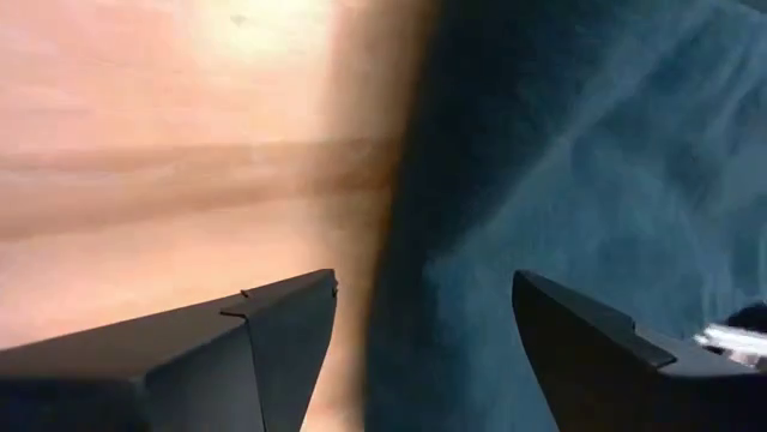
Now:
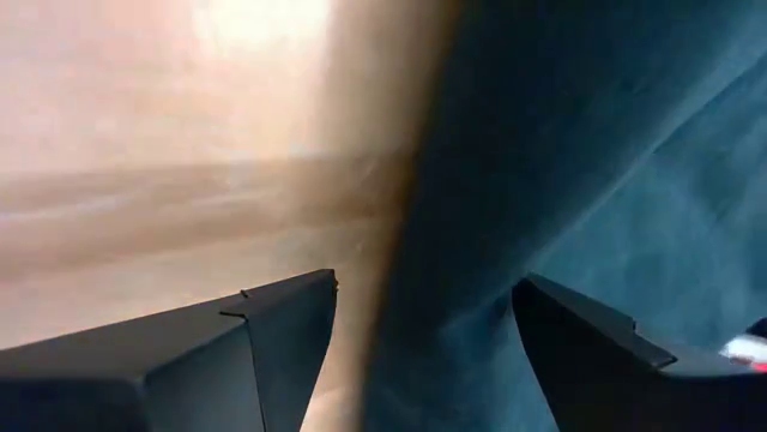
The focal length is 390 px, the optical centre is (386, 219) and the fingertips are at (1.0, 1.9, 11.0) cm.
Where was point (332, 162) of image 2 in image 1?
[334, 146]
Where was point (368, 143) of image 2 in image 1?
[366, 131]
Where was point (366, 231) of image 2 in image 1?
[364, 201]
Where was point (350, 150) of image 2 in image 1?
[350, 136]
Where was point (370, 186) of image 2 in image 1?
[368, 165]
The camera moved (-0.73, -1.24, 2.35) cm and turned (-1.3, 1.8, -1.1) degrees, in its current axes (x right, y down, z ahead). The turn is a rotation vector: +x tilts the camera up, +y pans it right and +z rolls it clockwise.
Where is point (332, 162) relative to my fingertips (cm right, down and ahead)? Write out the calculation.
Same point in image 1: (334, 146)
Lens distortion: small
With the camera's turn undone = (334, 146) rotated by (1.3, -1.8, 1.1) degrees = (323, 135)
Disparity in y = 135 - 162 = -27 px
Pixels from centre = 135 - 219 = -84 px
Depth = (focal length · move down - pixels from centre · move ahead) / disparity = (390 · (-1.24) - (-84) · 2.35) / (-27) = (-483.6 - (-197.4)) / (-27) = -286.2 / (-27) = 10.6 cm
Right of the camera = (x - centre x) · depth / focal length = (332 - 386) · 10.6 / 390 = -1.5 cm
Down from the camera = (y - centre y) · depth / focal length = (162 - 219) · 10.6 / 390 = -1.5 cm
Offset = (right, down, depth) - fingertips = (-1.5, -1.5, 10.6) - (1.0, 1.9, 11.0) = (-2.5, -3.4, -0.4) cm
Would closing now pinch that exact spot? no
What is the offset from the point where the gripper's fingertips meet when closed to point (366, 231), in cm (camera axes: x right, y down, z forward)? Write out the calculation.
Same point in image 1: (364, 201)
Lens distortion: small
With the camera's turn undone = (364, 201) rotated by (1.3, -1.8, 1.1) degrees = (352, 192)
Disparity in y = 192 - 231 = -39 px
Pixels from centre = 192 - 219 = -27 px
Depth = (focal length · move down - pixels from centre · move ahead) / disparity = (390 · (-1.24) - (-27) · 2.35) / (-39) = (-483.6 - (-63.45)) / (-39) = -420.15 / (-39) = 10.8 cm
Right of the camera = (x - centre x) · depth / focal length = (366 - 386) · 10.8 / 390 = -0.6 cm
Down from the camera = (y - centre y) · depth / focal length = (231 - 219) · 10.8 / 390 = 0.3 cm
Offset = (right, down, depth) - fingertips = (-0.6, 0.3, 10.8) - (1.0, 1.9, 11.0) = (-1.6, -1.6, -0.2) cm
Would closing now pinch that exact spot? maybe
